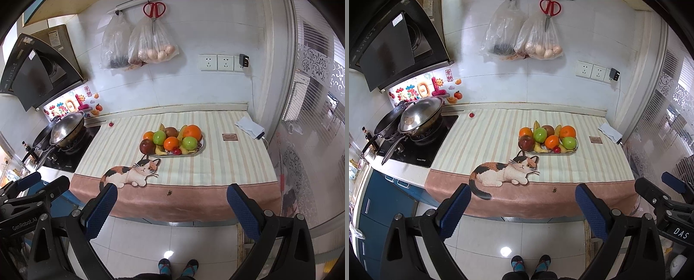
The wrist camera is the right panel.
(1) what depth is the tray at (574, 150) at
Give it in cm.
Solution: The depth is 54.5cm.
(2) What is the distance between the camera and the point at (579, 140) (cm)?
Solution: About 63.9cm from the camera.
(3) If you stretched a string from the tray at (574, 150) straight to the point at (517, 86), how long would it be (cm)?
Solution: I'd say 46.7cm.
(4) Guess how far the point at (620, 61) is from the lens. Give it in cm.
Solution: It's roughly 47.9cm from the lens.
